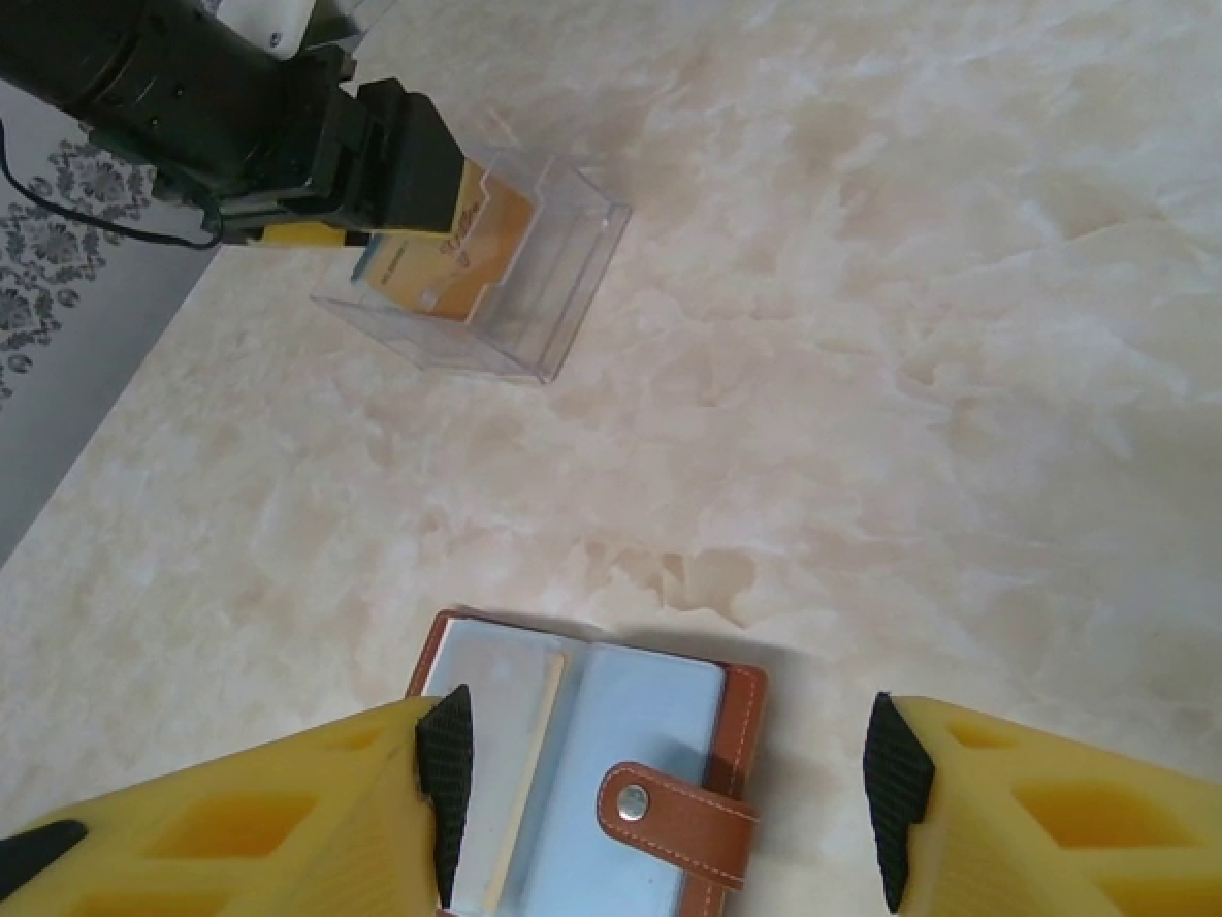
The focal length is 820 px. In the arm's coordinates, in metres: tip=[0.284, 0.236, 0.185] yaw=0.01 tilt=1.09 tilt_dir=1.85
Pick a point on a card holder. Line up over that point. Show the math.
Card holder: at (671, 812)
Going straight down, the gripper lands at: (954, 859)
Offset right in the picture ≈ -0.069 m
Offset up in the picture ≈ 0.013 m
Picture right, in the arm's axes = (cos(yaw), sin(yaw)) = (cos(0.01), sin(0.01)) = (1.000, 0.010)
Picture up, in the arm's axes = (-sin(yaw), cos(yaw)) = (-0.010, 1.000)
Move = offset right × picture right + offset up × picture up = -0.069 × (1.000, 0.010) + 0.013 × (-0.010, 1.000) = (-0.069, 0.012) m
New position = tip + move = (0.284, 0.236) + (-0.069, 0.012) = (0.215, 0.248) m
Length of the move = √((-0.069)² + 0.012²) = 0.070 m
Already lined up (within 0.02 m)? 0.070 ≥ 0.02, so no
